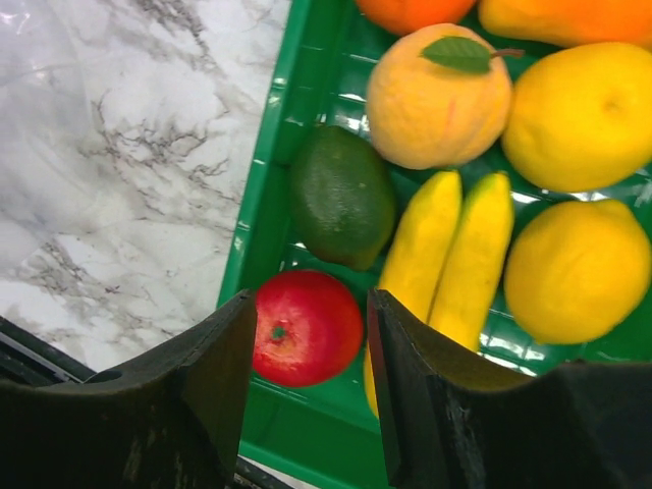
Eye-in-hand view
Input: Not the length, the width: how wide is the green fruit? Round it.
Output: 3 in
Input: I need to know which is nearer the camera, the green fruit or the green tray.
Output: the green fruit
